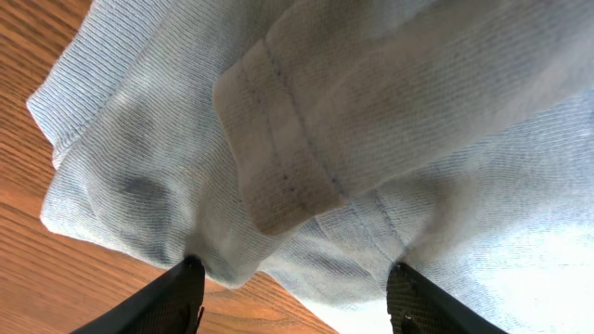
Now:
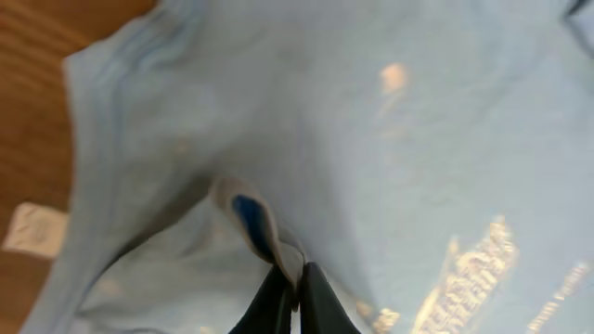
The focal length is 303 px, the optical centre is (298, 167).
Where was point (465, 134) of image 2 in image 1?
out of view
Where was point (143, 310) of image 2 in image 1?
[253, 247]
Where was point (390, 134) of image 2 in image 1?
out of view
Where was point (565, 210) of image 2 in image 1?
out of view
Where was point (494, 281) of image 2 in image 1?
out of view
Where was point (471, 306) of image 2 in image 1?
out of view
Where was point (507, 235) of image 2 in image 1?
out of view
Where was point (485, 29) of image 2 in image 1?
out of view
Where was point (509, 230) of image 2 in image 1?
out of view
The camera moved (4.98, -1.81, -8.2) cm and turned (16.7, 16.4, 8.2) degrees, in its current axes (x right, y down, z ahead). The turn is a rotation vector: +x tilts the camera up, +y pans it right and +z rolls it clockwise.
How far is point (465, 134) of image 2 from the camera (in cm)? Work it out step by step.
Same point in image 1: out of view, so can't triangulate
Depth ≈ 17.6 cm
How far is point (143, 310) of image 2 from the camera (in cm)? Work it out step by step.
Same point in image 1: (253, 247)
Lens distortion: small
With the camera's turn undone = (253, 247) rotated by (-16.7, -16.4, -8.2) degrees = (166, 381)
Disparity in y = 381 - 310 = 71 px
Pixels from centre = 381 - 167 = 214 px
Depth = (focal length · move down - pixels from centre · move ahead) / disparity = (303 · (-1.81) - 214 · (-8.2)) / 71 = (-548.43 - (-1754.8)) / 71 = 1206.37 / 71 = 17.0 cm
